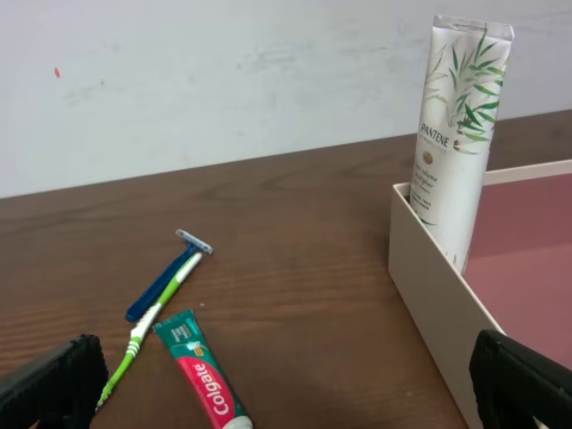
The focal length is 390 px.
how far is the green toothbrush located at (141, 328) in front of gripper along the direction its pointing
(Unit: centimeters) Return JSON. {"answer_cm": 17.6}
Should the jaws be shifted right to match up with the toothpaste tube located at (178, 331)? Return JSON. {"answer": false}
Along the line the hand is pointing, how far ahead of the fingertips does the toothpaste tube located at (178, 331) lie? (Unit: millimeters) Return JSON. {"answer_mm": 169}
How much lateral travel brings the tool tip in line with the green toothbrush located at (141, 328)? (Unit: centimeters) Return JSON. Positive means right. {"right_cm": -11.4}
